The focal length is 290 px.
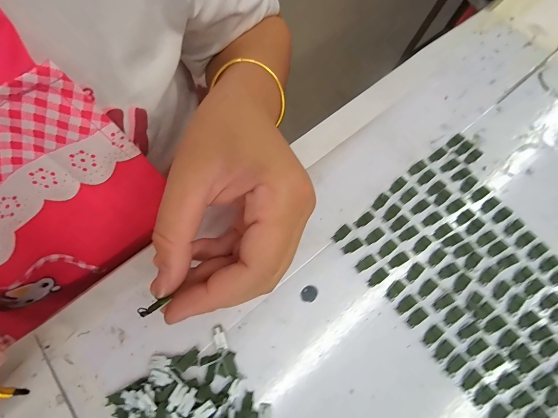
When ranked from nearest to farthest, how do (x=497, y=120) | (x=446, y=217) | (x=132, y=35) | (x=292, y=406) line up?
(x=132, y=35) < (x=292, y=406) < (x=446, y=217) < (x=497, y=120)

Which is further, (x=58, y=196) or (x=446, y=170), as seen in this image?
(x=446, y=170)

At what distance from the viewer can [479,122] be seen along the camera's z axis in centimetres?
23.1

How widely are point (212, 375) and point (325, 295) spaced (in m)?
0.085

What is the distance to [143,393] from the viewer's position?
0.167 metres

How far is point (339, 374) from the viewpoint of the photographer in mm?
178

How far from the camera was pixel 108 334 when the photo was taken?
0.185m

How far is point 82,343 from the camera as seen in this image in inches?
7.24

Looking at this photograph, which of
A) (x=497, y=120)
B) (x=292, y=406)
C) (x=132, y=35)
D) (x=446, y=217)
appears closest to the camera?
(x=132, y=35)

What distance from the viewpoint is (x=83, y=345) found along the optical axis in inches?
7.23

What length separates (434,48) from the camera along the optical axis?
9.98 inches

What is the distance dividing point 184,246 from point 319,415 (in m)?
0.131

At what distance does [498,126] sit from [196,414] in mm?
294

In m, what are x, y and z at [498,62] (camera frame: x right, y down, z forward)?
(0.191, -0.127, 0.251)

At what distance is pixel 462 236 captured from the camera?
0.200m

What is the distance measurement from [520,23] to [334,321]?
0.316m

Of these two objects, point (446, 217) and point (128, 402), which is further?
point (446, 217)

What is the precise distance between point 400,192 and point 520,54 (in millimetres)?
179

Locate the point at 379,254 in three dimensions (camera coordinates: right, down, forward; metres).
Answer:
(0.069, 0.031, 0.198)

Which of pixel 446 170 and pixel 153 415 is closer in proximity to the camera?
pixel 153 415

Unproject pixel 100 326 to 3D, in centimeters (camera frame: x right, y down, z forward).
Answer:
(-11.6, 7.6, 18.7)

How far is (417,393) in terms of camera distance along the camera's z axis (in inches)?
6.76

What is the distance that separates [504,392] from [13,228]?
304mm
